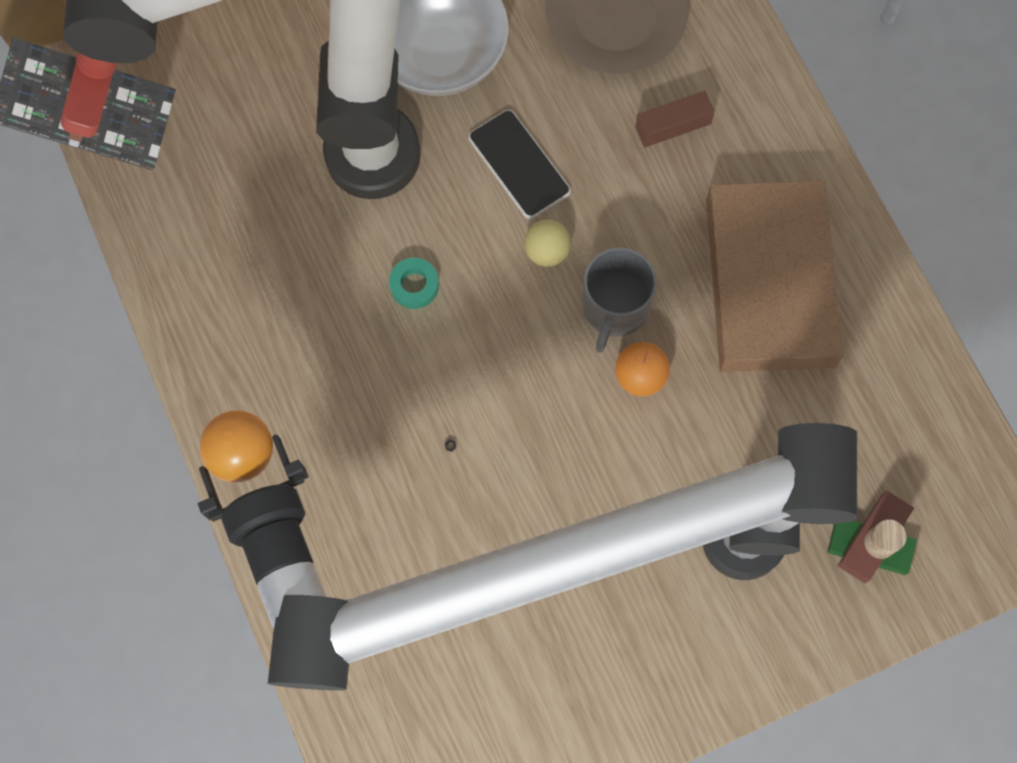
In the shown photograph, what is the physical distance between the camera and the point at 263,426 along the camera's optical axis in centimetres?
139.5

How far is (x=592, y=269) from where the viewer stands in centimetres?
171.6

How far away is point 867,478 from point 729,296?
0.882 ft

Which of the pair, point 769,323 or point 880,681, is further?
point 880,681

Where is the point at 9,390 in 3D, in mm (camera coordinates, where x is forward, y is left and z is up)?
(2736, 947, -17)

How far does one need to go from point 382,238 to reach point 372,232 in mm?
15

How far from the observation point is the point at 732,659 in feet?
5.380

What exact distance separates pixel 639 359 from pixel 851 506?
43.1 cm

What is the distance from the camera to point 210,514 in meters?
1.385

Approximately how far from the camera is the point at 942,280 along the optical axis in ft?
9.079

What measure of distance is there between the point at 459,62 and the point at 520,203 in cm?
21.4

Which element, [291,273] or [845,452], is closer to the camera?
[845,452]

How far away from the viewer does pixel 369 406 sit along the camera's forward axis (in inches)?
68.11

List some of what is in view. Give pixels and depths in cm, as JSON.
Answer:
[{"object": "block", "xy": [857, 549], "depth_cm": 162.4}]

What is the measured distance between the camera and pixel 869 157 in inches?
111.87

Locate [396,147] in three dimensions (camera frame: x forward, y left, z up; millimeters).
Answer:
(1775, 138, 288)

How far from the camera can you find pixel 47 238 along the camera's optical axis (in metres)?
2.822
